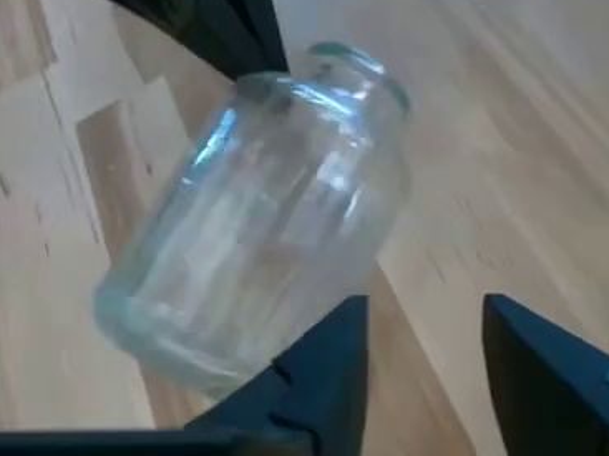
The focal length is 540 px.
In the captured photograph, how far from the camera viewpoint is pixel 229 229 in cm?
14.1

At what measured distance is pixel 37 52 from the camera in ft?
0.883

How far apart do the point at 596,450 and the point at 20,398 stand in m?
0.198

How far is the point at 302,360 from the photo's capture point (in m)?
0.075

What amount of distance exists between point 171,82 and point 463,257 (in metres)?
0.144

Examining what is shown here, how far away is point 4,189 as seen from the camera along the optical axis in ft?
0.796

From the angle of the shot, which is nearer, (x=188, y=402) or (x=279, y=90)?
(x=279, y=90)

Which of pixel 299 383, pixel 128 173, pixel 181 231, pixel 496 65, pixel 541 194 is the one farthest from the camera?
pixel 128 173

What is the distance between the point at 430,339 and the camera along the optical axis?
160 mm

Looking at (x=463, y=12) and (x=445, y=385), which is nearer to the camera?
(x=445, y=385)

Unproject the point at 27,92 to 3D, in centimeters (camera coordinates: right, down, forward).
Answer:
(-12.3, -6.1, 26.1)

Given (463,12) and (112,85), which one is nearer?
(463,12)

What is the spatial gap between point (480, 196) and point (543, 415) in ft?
0.352

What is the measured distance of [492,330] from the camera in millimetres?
95

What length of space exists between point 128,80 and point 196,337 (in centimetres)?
14.6

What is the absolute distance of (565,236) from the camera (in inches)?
6.17

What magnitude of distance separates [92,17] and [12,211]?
3.87 inches

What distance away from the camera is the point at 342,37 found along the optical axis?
21.3cm

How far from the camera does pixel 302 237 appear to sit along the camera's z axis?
0.143m

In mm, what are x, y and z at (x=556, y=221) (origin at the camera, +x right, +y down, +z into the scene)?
(79, -2, 159)

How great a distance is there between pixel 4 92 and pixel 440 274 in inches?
8.61

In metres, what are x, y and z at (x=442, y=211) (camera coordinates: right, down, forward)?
(0.046, -0.005, 0.173)

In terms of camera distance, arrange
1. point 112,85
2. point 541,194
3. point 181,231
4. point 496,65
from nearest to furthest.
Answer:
point 181,231, point 541,194, point 496,65, point 112,85
